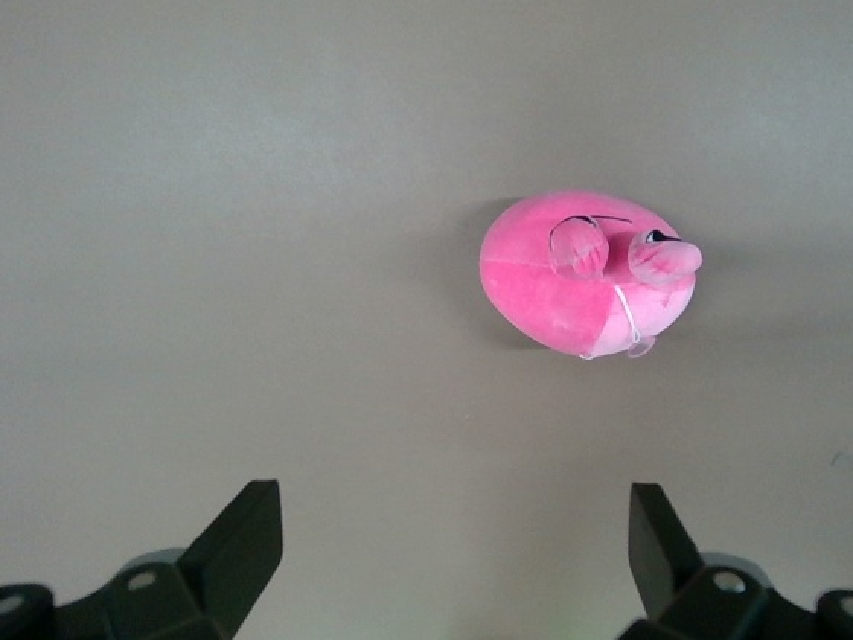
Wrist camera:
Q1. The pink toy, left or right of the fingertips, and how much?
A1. Right 3.1in.

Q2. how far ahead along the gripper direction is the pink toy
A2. About 10.8in.

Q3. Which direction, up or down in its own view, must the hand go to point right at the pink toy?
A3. Up.

